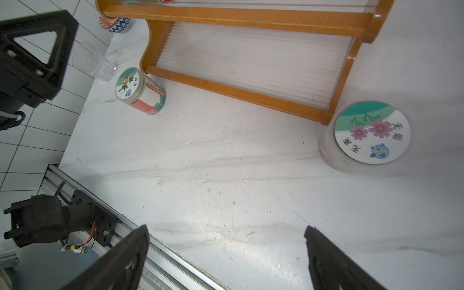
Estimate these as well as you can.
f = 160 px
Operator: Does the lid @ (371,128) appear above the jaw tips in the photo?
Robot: Yes.
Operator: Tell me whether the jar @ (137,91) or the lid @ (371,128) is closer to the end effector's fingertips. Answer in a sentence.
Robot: Out of the jar @ (137,91) and the lid @ (371,128), the TCP is closer to the lid.
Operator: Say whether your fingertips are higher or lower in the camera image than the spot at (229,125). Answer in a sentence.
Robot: In the camera image, the fingertips appear lower than the spot at (229,125).
